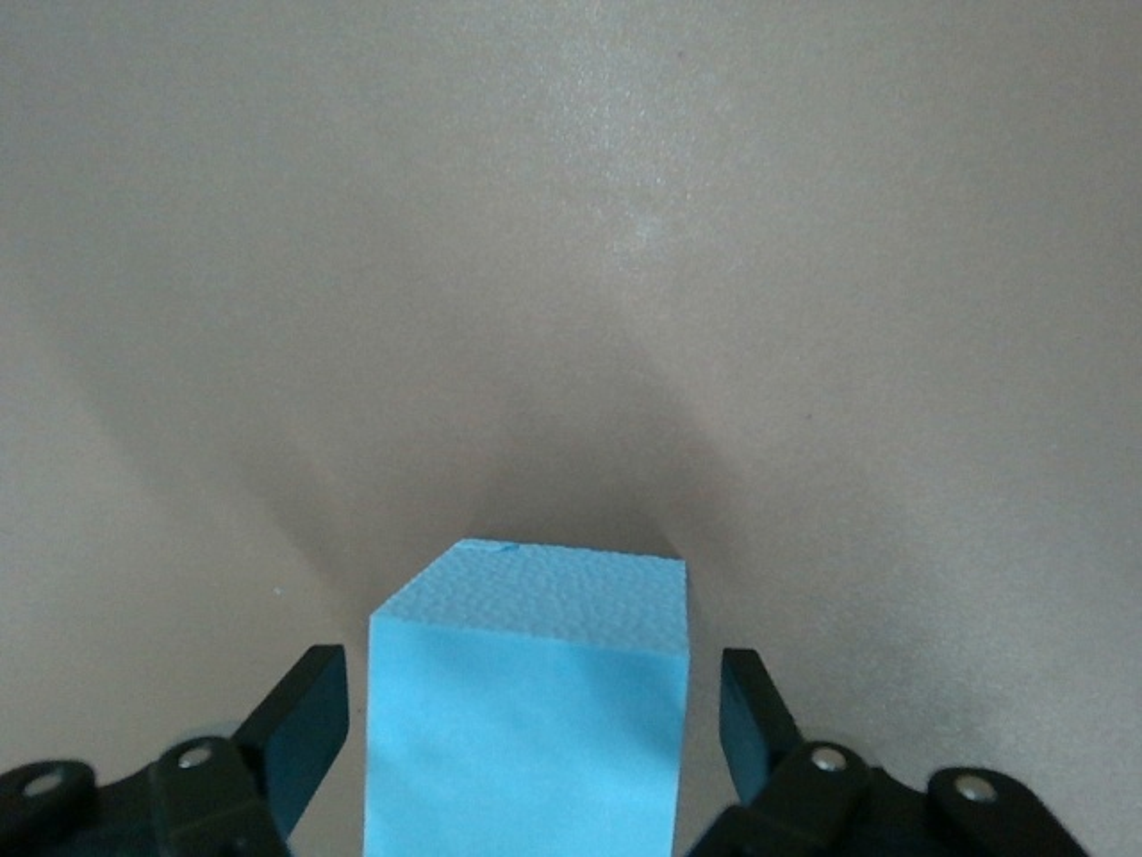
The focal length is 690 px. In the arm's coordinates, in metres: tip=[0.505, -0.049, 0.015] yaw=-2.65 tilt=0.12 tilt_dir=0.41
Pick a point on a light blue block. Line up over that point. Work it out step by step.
Light blue block: at (529, 665)
Where the gripper would land: (533, 697)
Gap right in the picture ≈ 0.007 m
Gap up in the picture ≈ 0.024 m
Picture right, in the arm's axes = (cos(yaw), sin(yaw)) = (cos(-2.65), sin(-2.65)) = (-0.882, -0.472)
Picture up, in the arm's axes = (-sin(yaw), cos(yaw)) = (0.472, -0.882)
Move = gap right × picture right + gap up × picture up = 0.007 × (-0.882, -0.472) + 0.024 × (0.472, -0.882) = (0.005, -0.024) m
Goal = tip + move = (0.505, -0.049) + (0.005, -0.024) = (0.510, -0.073) m
Distance to move = √(0.005² + (-0.024)²) = 0.025 m
Lined up to begin with (within 0.02 m)? 0.025 ≥ 0.02, so no
